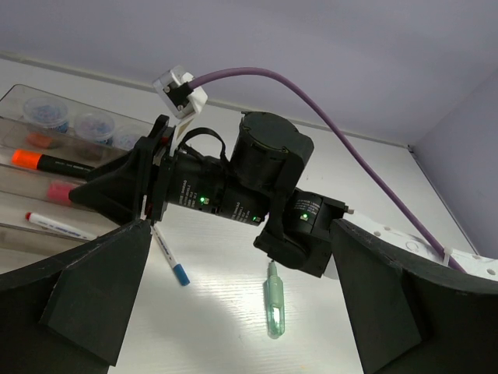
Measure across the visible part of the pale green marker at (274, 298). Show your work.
Physical size ≈ 3.3 cm
Endpoints: (263, 300), (283, 298)
Size in the image = √((283 − 263)² + (300 − 298)²) = 20 px
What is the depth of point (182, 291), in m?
0.421
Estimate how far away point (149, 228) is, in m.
0.151
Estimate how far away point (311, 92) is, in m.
0.789
